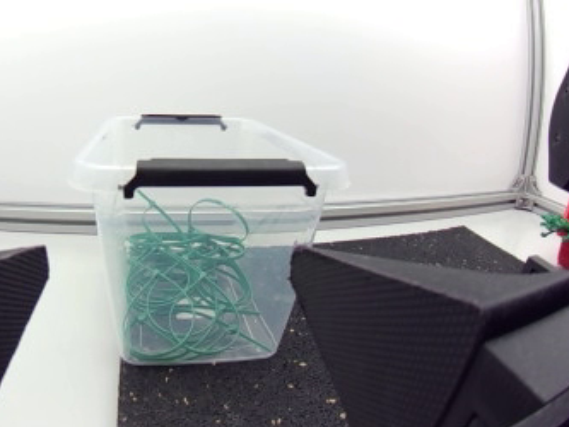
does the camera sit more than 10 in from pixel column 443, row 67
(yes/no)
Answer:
yes
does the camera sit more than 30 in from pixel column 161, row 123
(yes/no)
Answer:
no
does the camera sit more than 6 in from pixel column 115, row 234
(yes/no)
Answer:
yes
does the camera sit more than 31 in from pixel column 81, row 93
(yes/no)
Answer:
no
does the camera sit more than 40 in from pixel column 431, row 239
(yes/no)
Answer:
no
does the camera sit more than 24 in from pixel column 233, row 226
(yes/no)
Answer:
no
